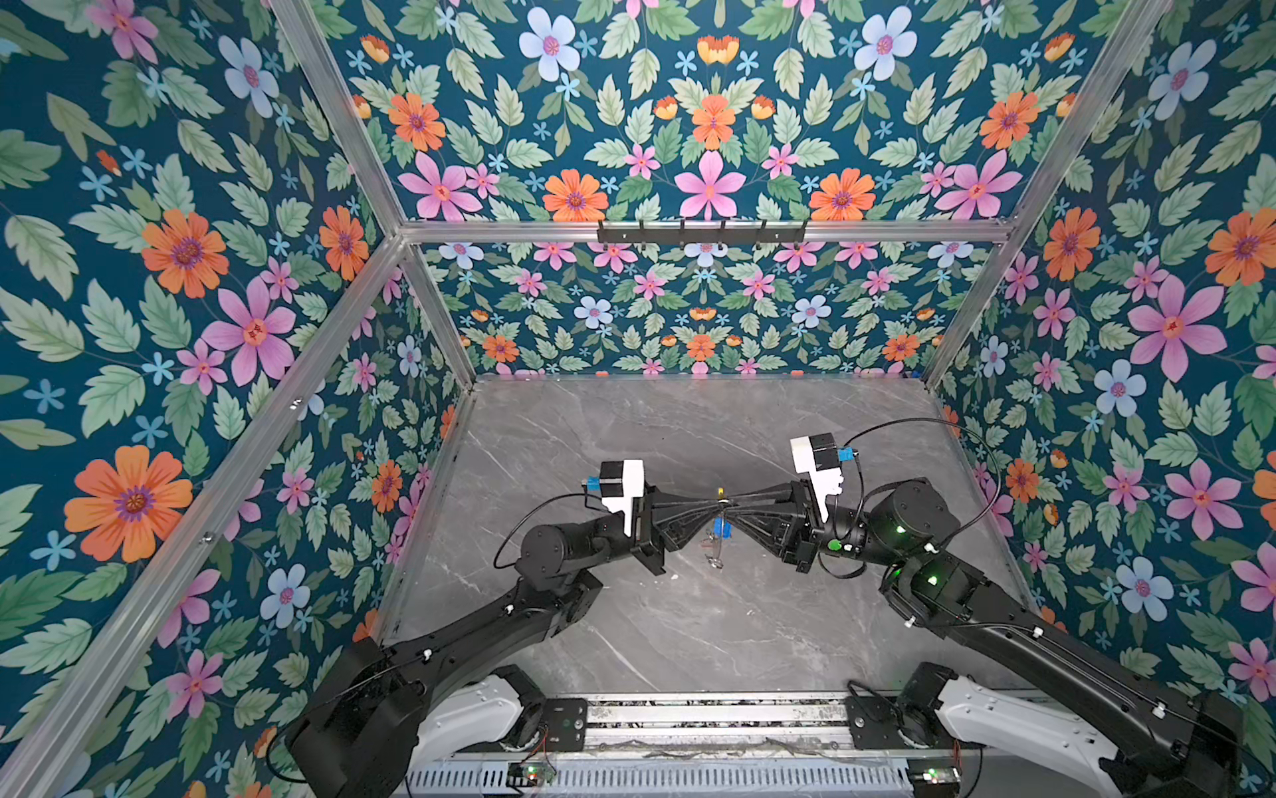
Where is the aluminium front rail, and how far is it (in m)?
(755, 729), 0.760 m
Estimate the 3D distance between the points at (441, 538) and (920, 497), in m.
0.86
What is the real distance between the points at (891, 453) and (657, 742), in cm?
74.3
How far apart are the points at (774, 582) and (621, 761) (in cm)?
38.0
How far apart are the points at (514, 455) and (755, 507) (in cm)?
70.6
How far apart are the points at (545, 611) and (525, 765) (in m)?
0.35
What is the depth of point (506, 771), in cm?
72.3
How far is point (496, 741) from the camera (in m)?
0.62
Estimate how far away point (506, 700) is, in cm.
62.0
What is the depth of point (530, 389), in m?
1.22
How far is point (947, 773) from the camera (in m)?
0.72
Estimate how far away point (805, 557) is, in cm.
52.5
